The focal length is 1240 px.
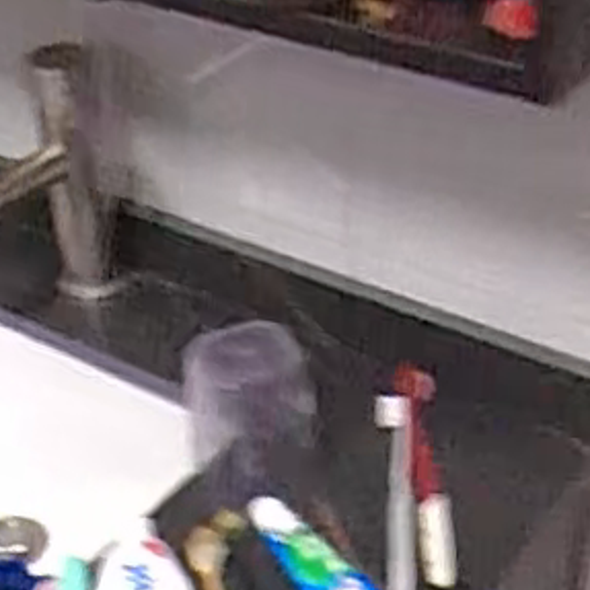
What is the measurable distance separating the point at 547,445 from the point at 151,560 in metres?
0.260

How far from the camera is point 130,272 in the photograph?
87.6 centimetres

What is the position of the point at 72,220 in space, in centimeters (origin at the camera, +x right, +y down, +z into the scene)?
(-15.2, -5.0, 85.4)

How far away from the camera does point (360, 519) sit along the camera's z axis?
2.421 feet

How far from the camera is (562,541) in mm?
789

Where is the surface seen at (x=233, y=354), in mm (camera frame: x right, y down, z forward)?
(-34, 33, 683)

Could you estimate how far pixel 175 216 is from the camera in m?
0.880

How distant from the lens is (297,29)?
0.578 m

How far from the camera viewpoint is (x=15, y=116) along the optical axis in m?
0.939

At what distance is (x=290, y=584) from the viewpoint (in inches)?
25.61

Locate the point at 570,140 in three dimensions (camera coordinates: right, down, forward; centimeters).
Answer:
(19.0, -10.6, 85.7)

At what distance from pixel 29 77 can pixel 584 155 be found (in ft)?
1.245

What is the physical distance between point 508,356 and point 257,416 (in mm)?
158

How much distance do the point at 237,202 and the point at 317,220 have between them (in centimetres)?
7.5

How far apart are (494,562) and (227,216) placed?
0.980 feet

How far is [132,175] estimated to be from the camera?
86.9cm

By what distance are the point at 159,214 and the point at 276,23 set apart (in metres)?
0.311

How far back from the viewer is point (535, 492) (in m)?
0.775
